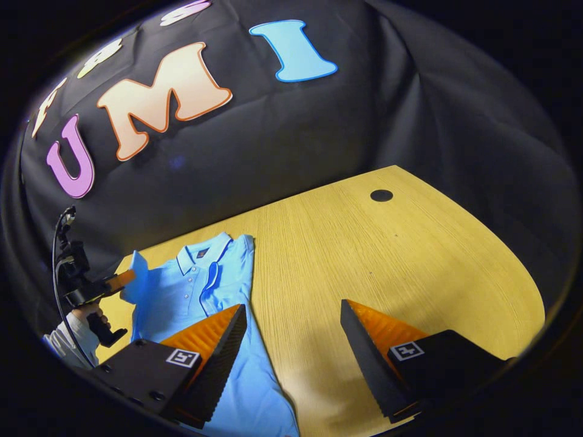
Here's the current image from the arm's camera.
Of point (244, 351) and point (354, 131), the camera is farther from point (354, 131).
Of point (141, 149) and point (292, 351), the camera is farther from point (141, 149).
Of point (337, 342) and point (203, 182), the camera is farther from point (203, 182).
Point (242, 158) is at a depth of 18.6 inches.
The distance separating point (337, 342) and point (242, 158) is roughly 19.3 inches.
